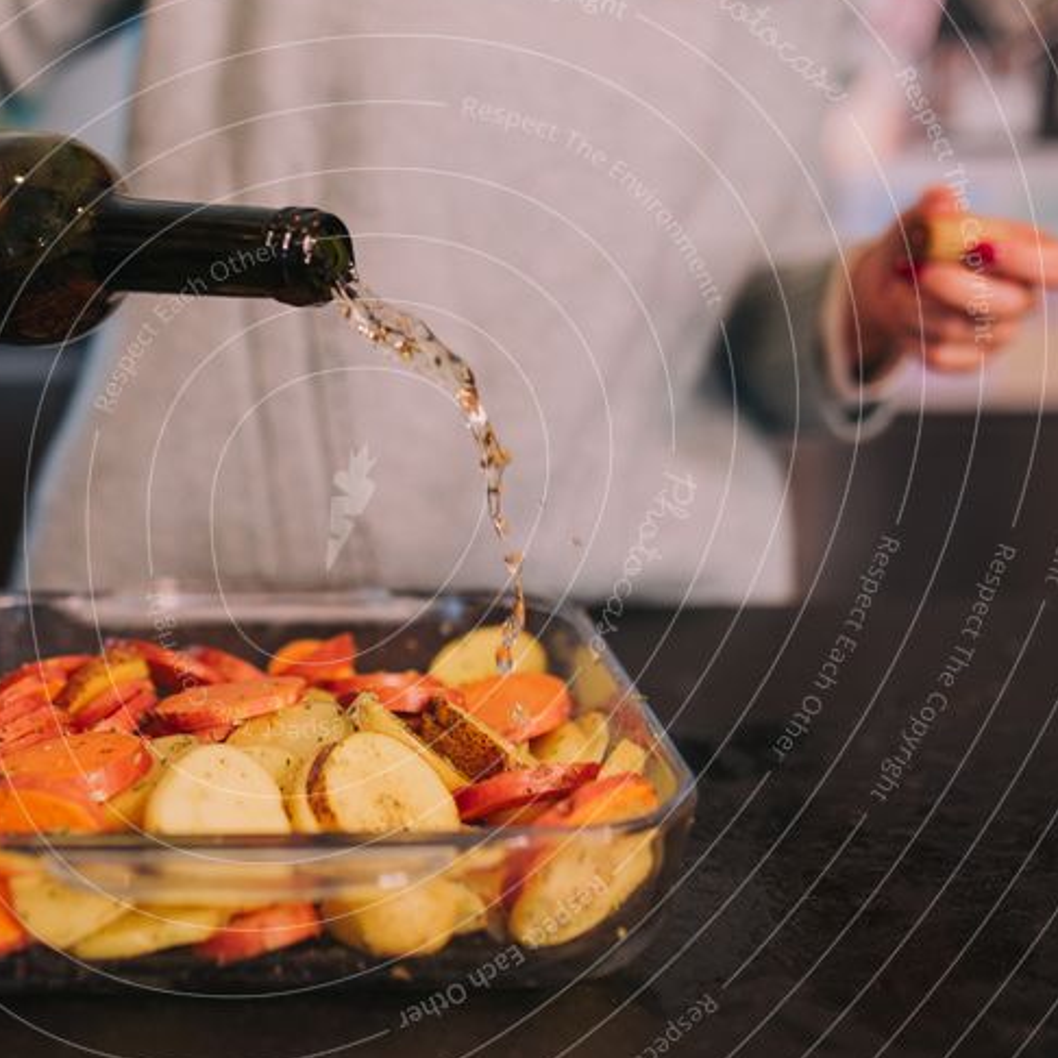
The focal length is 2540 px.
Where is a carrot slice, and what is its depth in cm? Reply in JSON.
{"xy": [14, 815], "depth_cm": 86.5}
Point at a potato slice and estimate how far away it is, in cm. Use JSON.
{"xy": [151, 932], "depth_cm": 84.5}
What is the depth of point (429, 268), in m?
1.545
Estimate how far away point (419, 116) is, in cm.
153.5
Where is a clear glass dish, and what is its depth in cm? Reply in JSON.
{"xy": [249, 867], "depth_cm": 82.0}
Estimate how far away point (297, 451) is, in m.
1.547
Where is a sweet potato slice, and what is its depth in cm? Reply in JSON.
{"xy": [77, 765], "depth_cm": 89.9}
